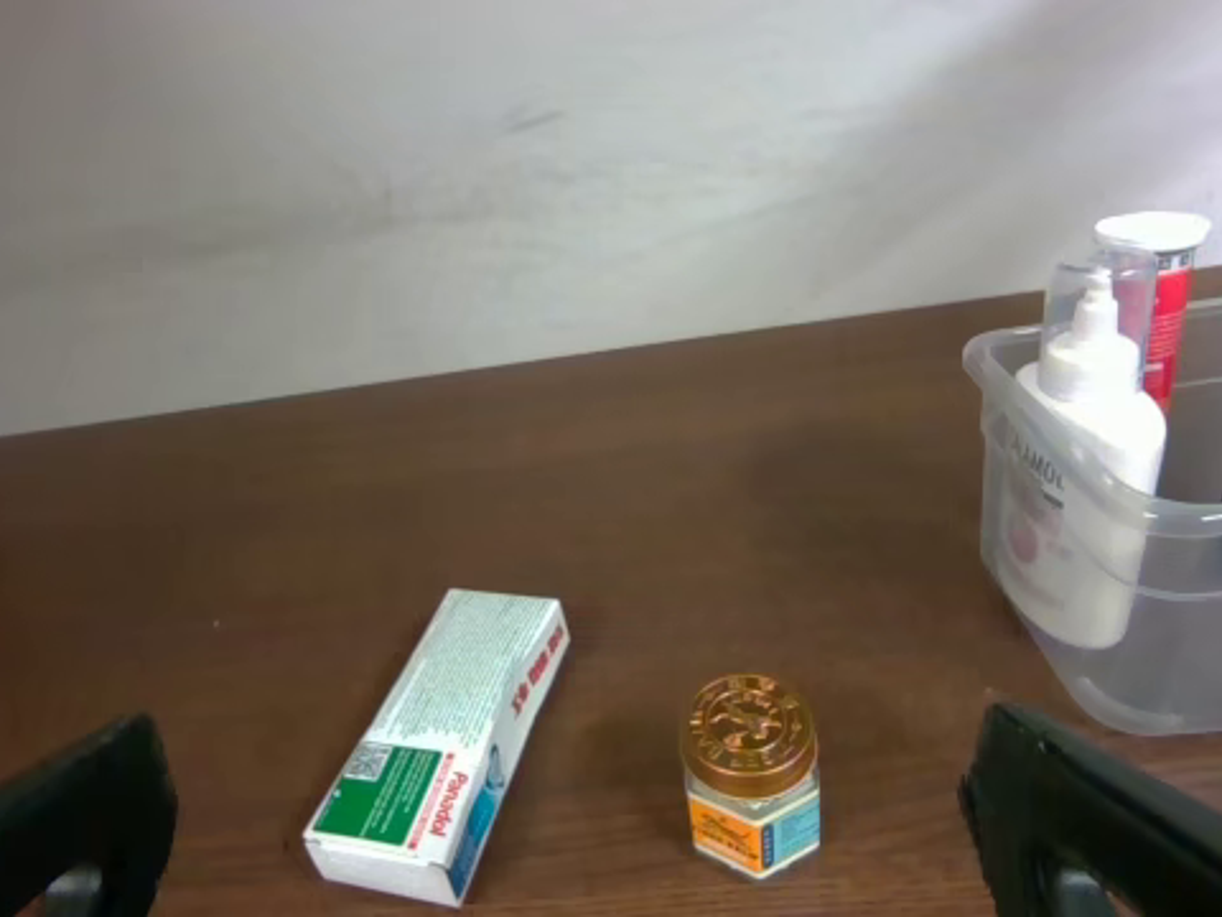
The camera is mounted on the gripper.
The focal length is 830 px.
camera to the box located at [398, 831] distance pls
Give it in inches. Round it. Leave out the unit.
10
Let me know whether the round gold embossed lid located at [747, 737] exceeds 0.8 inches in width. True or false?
true
